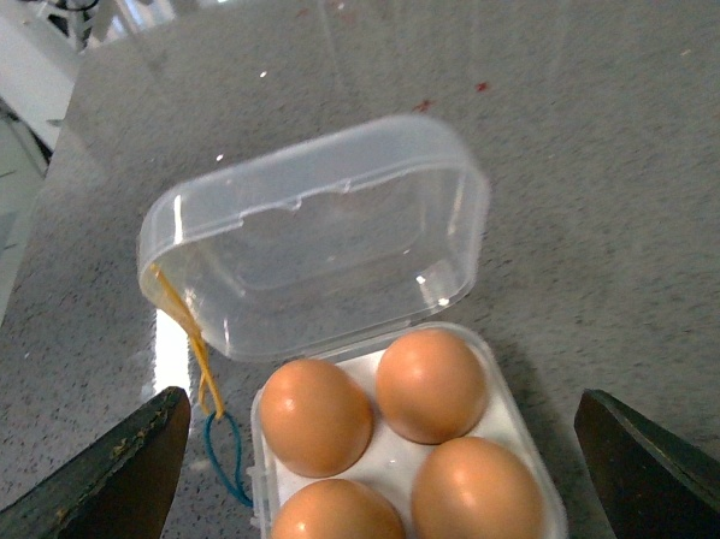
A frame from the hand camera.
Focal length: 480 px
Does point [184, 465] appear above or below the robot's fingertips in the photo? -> below
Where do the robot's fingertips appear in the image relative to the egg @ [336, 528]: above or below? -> above
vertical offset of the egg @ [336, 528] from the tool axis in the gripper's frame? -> down by 5.8 centimeters
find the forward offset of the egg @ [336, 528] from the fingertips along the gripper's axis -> 1.0 centimeters
